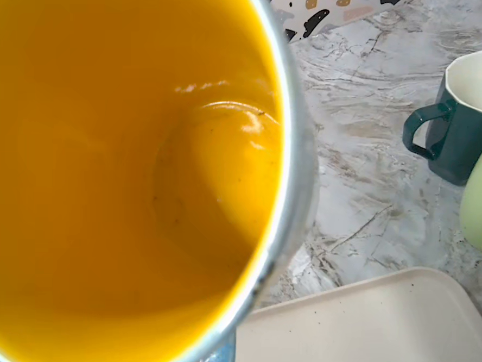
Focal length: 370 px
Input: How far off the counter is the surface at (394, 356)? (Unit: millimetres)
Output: About 0 millimetres.
